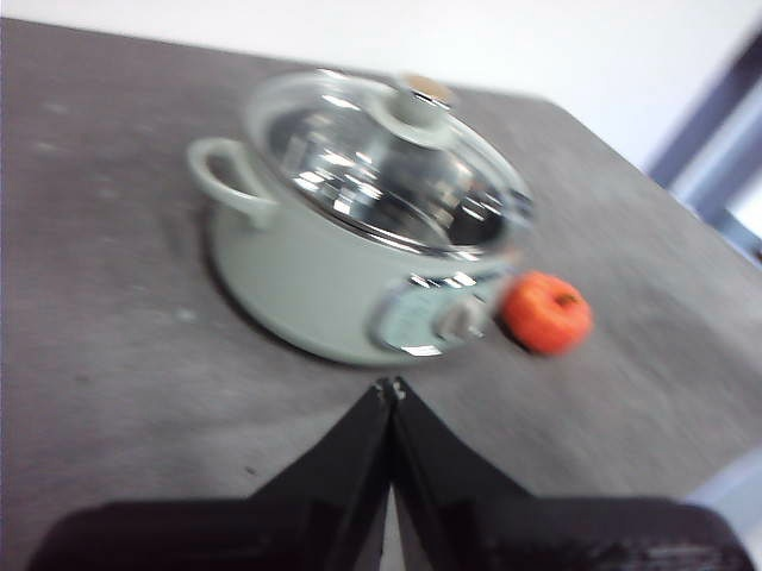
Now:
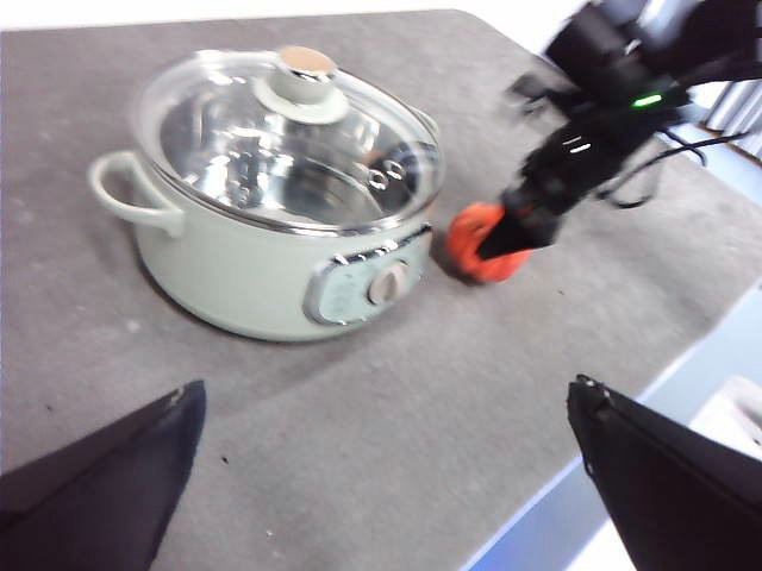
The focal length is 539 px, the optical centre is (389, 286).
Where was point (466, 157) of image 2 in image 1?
[536, 225]
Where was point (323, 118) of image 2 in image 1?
[427, 142]
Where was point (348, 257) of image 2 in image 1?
[424, 280]
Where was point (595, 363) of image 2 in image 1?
[655, 452]
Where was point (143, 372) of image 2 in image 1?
[188, 362]
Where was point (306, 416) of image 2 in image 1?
hidden
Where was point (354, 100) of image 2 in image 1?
[446, 140]
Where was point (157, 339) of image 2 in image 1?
[209, 333]
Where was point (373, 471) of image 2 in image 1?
hidden
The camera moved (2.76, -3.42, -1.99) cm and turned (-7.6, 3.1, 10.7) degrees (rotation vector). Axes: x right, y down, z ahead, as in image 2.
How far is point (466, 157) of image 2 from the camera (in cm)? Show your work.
Match in image 1: (536, 225)
Lens distortion: small
With the camera's turn undone = (536, 225) rotated by (7.6, -3.1, -10.7) degrees = (488, 128)
Shift in y = 128 − 157 = -29 px
Pixels from centre = 128 − 286 = -158 px
Depth = (focal length × move down − pixels from centre × move ahead) / shift = (539 × (-3.42) − (-158) × (-1.99)) / (-29) = (-1843.38 − 314.42) / (-29) = -2157.8 / (-29) = 74.4 cm
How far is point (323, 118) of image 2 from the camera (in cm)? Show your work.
Match in image 1: (427, 142)
Lens distortion: small
With the camera's turn undone = (427, 142) rotated by (7.6, -3.1, -10.7) degrees = (363, 61)
Shift in y = 61 − 118 = -57 px
Pixels from centre = 61 − 286 = -225 px
Depth = (focal length × move down − pixels from centre × move ahead) / shift = (539 × (-3.42) − (-225) × (-1.99)) / (-57) = (-1843.38 − 447.75) / (-57) = -2291.13 / (-57) = 40.2 cm
